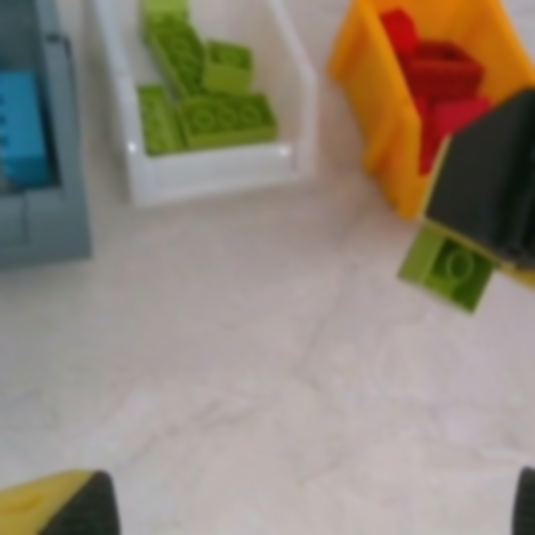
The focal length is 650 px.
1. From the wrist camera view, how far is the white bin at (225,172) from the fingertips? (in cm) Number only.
32.6
